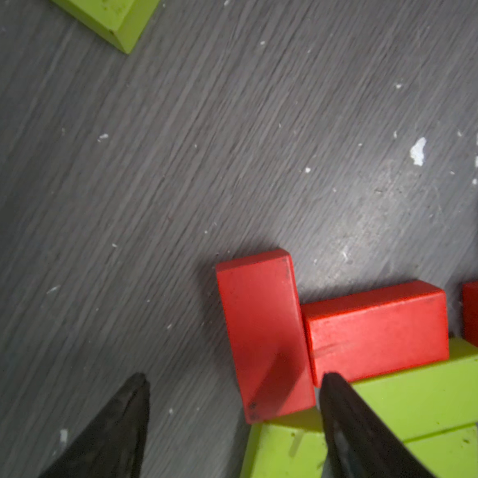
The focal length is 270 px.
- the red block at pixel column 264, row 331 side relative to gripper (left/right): right
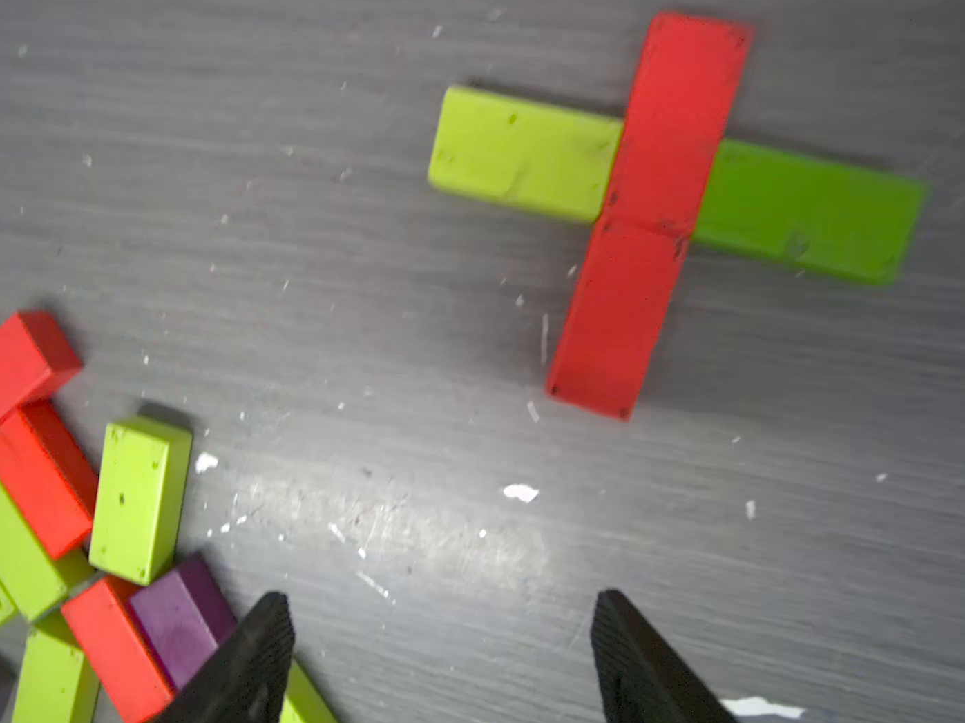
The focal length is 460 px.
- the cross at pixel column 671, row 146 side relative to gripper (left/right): right
